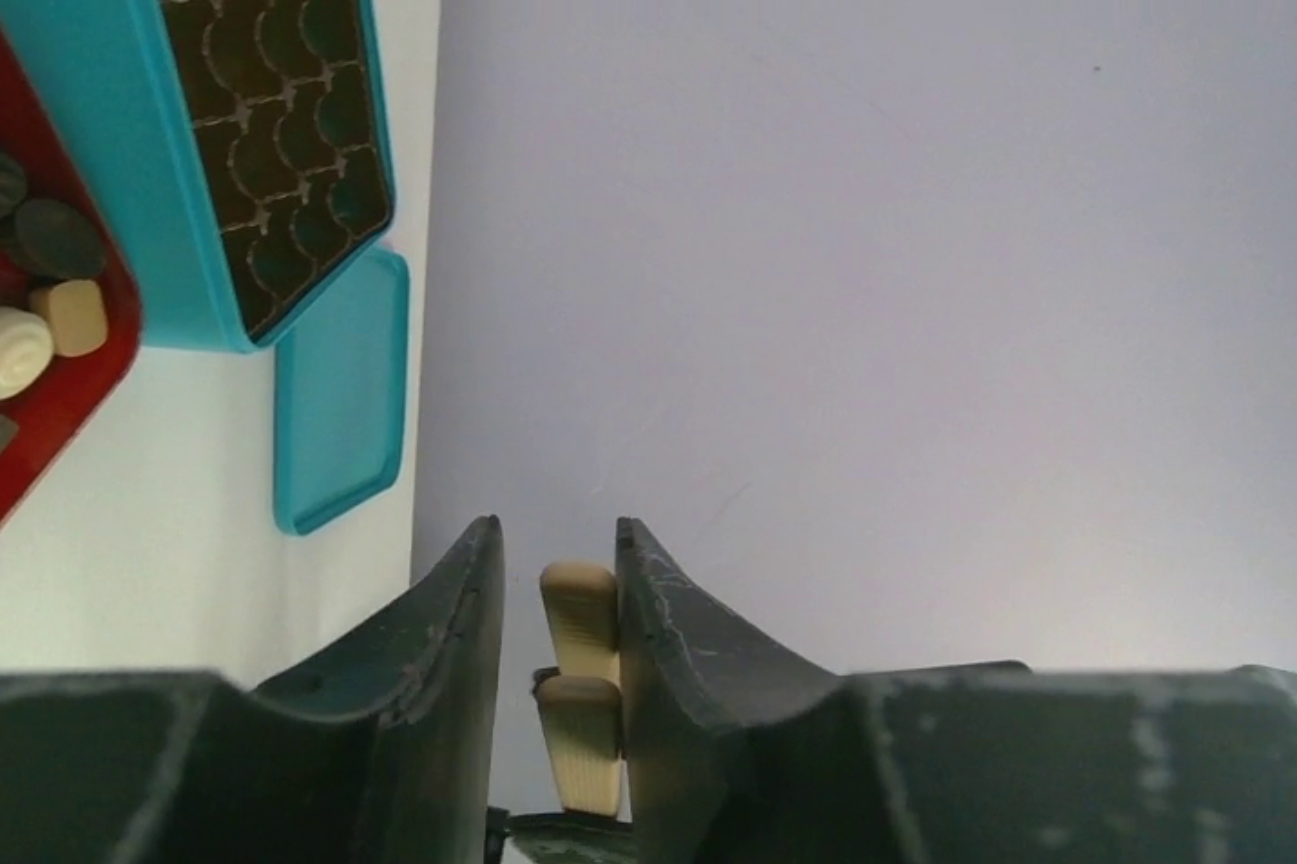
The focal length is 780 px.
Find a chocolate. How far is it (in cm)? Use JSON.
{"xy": [46, 236], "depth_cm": 26.3}
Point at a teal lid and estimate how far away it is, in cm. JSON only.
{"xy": [339, 357], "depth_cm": 53.3}
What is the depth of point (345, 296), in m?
0.532
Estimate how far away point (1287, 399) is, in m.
0.665
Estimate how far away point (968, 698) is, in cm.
3.3
